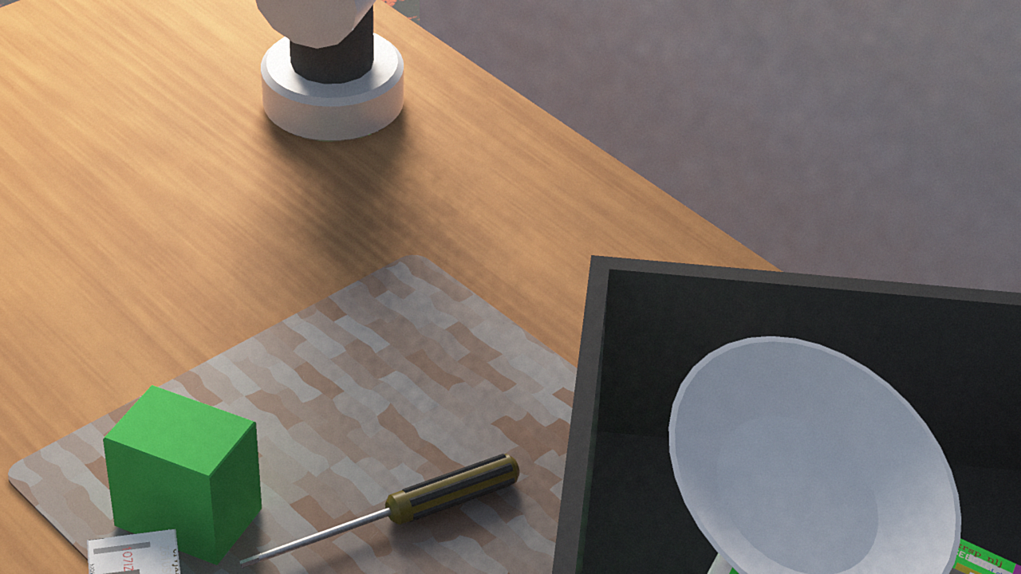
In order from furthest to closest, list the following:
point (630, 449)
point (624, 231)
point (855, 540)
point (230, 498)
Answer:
point (624, 231) → point (630, 449) → point (230, 498) → point (855, 540)

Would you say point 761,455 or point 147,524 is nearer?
point 761,455

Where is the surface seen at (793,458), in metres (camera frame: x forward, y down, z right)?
(1.004, 0.082, 0.135)

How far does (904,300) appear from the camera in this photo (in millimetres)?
1088

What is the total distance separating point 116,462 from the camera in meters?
1.07

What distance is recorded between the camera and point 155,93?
1.42 meters

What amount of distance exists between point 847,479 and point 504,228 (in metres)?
0.37

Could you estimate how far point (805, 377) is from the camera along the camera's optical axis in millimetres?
1022

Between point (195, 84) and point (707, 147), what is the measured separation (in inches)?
15.60

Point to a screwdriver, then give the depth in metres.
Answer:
[421, 500], 1.107 metres

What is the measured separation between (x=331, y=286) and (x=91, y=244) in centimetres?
15.4

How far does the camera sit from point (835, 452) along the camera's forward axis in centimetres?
101.6

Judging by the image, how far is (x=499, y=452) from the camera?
45.63 inches

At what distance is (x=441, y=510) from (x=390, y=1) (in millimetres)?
1755

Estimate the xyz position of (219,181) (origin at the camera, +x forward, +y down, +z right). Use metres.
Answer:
(1.346, -0.068, -0.187)

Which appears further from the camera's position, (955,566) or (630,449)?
(630,449)

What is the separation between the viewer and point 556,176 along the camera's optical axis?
53.55 inches

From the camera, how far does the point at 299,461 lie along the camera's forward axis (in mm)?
1150
